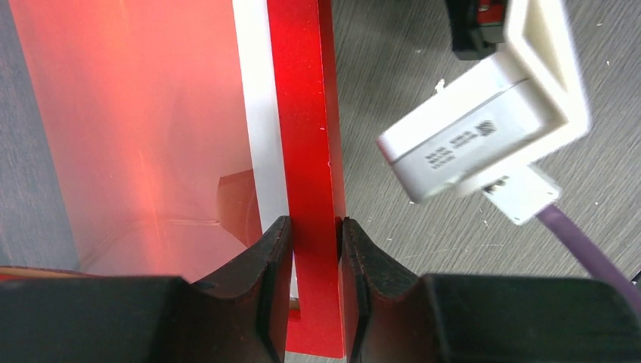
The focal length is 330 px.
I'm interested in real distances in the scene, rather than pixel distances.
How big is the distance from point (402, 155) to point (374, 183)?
0.148 m

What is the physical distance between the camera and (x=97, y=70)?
17.1cm

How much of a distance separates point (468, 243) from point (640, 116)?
5.18 inches

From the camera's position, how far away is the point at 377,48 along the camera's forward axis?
8.20 inches

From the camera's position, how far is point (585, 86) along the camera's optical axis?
0.658ft

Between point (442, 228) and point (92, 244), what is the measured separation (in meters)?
0.274

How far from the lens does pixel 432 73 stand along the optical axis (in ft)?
0.686

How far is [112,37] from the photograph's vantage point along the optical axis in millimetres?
157

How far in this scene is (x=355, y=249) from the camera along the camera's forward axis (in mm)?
101

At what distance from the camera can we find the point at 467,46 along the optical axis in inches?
6.04

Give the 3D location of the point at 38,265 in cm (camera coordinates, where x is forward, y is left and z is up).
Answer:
(31.4, 27.4, -7.9)

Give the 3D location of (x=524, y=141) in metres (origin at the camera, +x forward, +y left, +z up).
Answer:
(0.081, -0.051, 0.010)

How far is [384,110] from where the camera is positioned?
221mm

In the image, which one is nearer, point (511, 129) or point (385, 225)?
point (511, 129)

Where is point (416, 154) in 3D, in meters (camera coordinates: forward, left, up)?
(0.092, -0.027, 0.008)

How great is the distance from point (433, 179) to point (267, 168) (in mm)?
76

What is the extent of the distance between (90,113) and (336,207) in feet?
0.523

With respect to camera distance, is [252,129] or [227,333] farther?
[252,129]

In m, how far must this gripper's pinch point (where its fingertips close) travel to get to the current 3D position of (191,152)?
0.074

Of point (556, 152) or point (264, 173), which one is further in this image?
point (556, 152)

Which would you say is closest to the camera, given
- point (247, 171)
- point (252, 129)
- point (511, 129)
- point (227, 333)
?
point (227, 333)

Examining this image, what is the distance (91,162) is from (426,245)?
0.242m

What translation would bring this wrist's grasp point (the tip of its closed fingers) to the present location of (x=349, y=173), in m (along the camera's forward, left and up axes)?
(0.091, -0.024, 0.025)

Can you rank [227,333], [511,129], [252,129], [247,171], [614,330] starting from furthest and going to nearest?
[247,171]
[252,129]
[511,129]
[227,333]
[614,330]

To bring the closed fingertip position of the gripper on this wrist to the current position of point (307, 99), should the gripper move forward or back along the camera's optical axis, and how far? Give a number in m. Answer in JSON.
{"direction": "back", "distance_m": 0.034}

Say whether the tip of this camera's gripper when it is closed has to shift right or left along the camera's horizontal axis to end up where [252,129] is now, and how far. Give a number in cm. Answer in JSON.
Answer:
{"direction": "left", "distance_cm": 2.5}

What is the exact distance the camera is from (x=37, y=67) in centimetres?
19.1
